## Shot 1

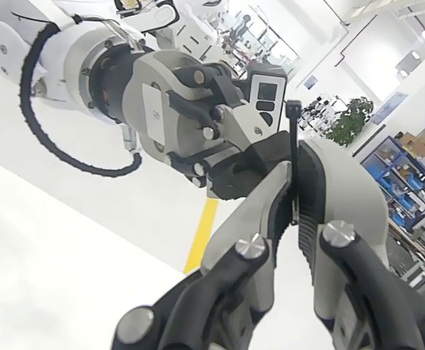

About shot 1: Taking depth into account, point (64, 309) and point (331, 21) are 1115 cm apart.
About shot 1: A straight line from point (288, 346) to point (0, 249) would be 178 cm long.
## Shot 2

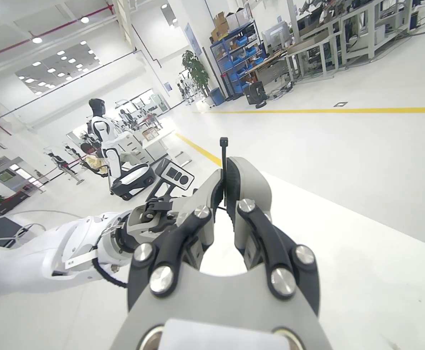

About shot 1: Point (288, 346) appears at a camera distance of 185 cm.
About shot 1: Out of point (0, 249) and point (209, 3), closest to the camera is point (0, 249).
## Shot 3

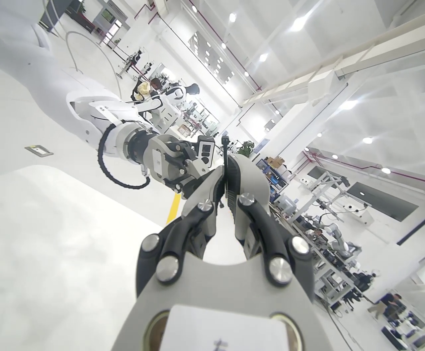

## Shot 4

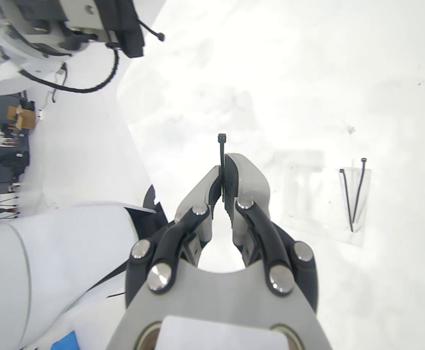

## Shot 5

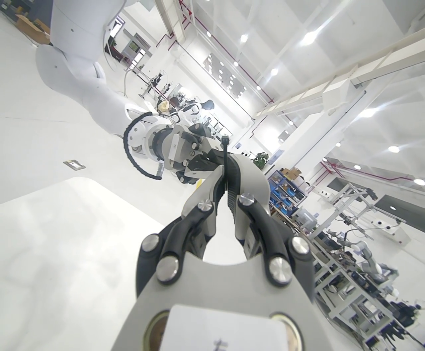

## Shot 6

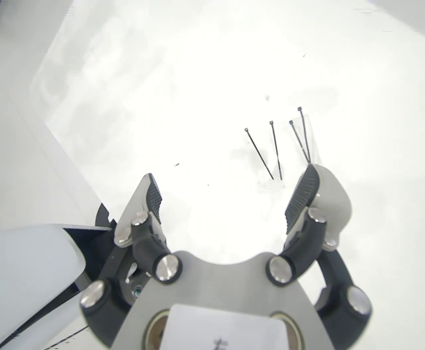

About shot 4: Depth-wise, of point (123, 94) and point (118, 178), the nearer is point (123, 94).
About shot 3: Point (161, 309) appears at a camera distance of 7 cm.
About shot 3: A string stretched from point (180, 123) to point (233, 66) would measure 940 cm.
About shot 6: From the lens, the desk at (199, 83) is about 28 cm away.
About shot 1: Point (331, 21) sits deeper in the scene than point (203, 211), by 698 cm.
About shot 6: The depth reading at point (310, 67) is 23 cm.
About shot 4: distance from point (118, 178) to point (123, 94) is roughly 163 cm
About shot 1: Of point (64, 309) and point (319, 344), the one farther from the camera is point (319, 344).
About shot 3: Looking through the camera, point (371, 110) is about 661 cm away.
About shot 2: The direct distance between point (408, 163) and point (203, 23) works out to 555 cm.
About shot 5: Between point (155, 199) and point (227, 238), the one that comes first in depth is point (155, 199).
